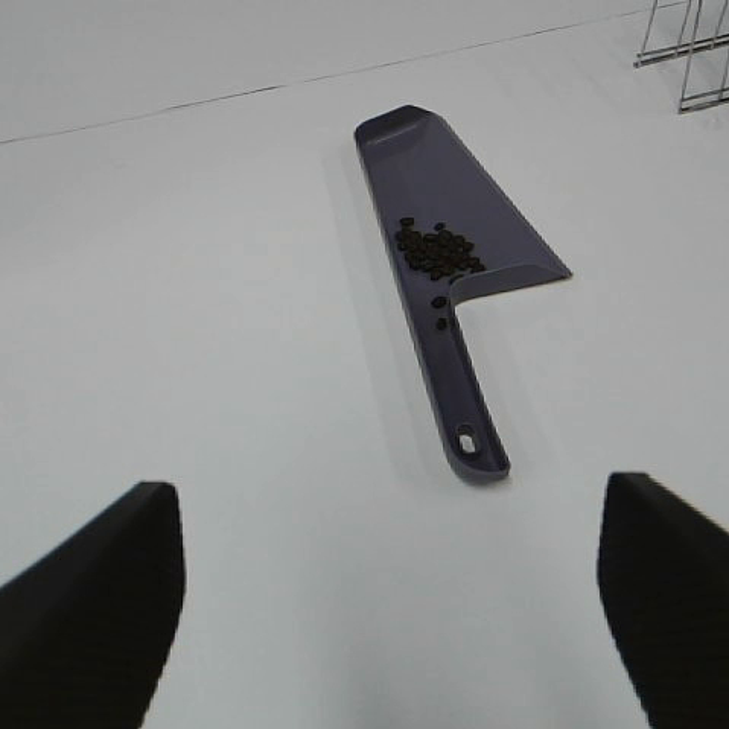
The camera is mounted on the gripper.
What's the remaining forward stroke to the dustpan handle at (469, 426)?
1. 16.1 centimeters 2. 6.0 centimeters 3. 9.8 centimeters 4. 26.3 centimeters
4
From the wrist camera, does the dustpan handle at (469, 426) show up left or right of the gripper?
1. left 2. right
2
